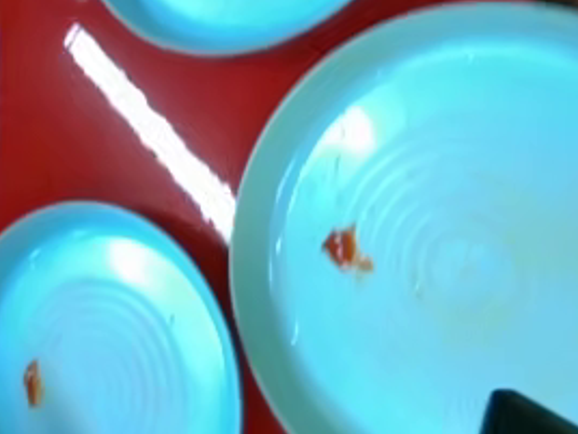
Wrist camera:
[request] How far back from the lens is point (x=369, y=191)?
[reply] 29.6 cm
[request] Point (x=149, y=57) is how far from point (x=188, y=119)?
[reply] 4.1 cm
[request] Let me check the distance from point (x=37, y=193) to point (x=369, y=191).
[reply] 18.8 cm
[request] depth from camera for point (x=188, y=119)
[reply] 33.5 cm
[request] distance point (x=121, y=253) and point (x=494, y=301)
[reply] 17.0 cm
[request] Distance of point (x=149, y=57) from the lens?
[reply] 34.4 cm
[request] Point (x=264, y=411) or point (x=37, y=193), farther from camera?
[reply] point (x=37, y=193)
